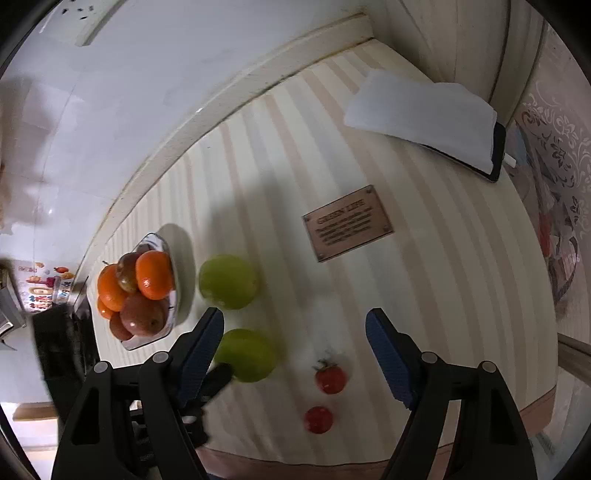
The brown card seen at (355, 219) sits twenty centimetres from the camera.
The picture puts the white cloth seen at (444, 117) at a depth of fifteen centimetres.
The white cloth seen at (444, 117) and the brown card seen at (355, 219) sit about fourteen centimetres from each other.
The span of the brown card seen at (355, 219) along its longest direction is seven centimetres.
